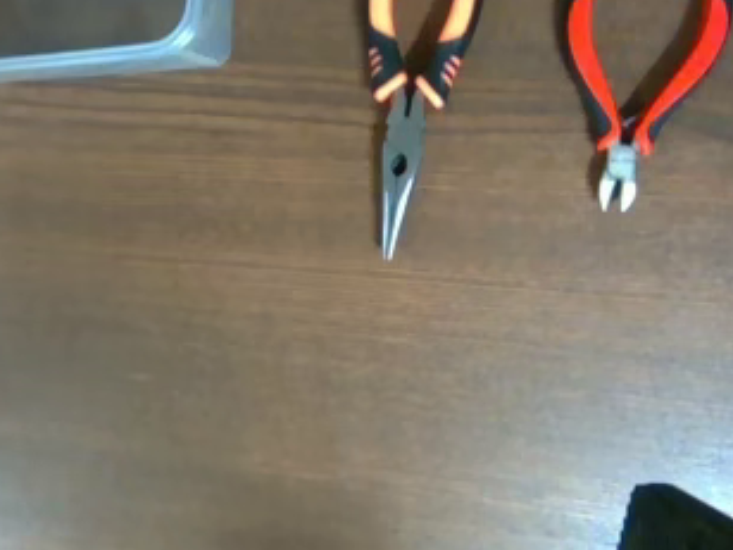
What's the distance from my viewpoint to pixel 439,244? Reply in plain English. Along the camera's viewing axis, pixel 439,244 is 39.0 cm out.
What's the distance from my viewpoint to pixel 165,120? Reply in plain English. Along the camera's viewing axis, pixel 165,120 is 39.3 cm out.
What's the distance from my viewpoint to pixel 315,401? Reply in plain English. Along the camera's viewing axis, pixel 315,401 is 40.1 cm out.
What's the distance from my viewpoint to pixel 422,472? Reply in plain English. Along the camera's viewing axis, pixel 422,472 is 40.1 cm out.
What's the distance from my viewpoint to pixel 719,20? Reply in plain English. Along the camera's viewing axis, pixel 719,20 is 36.1 cm out.
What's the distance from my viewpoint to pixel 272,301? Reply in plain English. Along the camera's viewing axis, pixel 272,301 is 39.8 cm out.
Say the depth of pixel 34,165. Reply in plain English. From the look of it, pixel 34,165 is 40.0 cm from the camera.
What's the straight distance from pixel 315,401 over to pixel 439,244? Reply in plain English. A string stretched from pixel 315,401 to pixel 439,244 would measure 10.2 cm.
